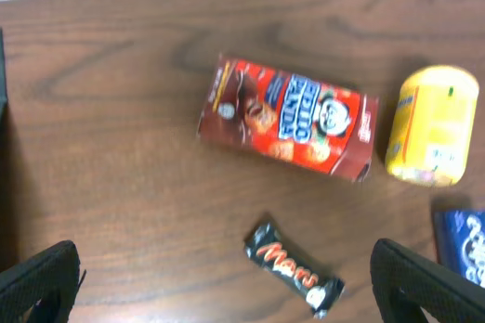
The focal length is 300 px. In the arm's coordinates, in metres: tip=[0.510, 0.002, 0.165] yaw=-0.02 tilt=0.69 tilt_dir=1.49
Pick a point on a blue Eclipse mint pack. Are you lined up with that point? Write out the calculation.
Blue Eclipse mint pack: at (465, 235)
Going straight down, the gripper lands at: (211, 245)
Error right in the picture ≈ 0.215 m
Error up in the picture ≈ 0.009 m
Picture right, in the arm's axes = (cos(yaw), sin(yaw)) = (cos(-0.02), sin(-0.02)) = (1.000, -0.020)
Picture up, in the arm's axes = (-sin(yaw), cos(yaw)) = (0.020, 1.000)
Move = error right × picture right + error up × picture up = 0.215 × (1.000, -0.020) + 0.009 × (0.020, 1.000) = (0.215, 0.005) m
New position = tip + move = (0.510, 0.002) + (0.215, 0.005) = (0.725, 0.007) m
Distance to move = √(0.215² + 0.005²) = 0.215 m
Lined up (within 0.02 m)? 0.215 ≥ 0.02, so no
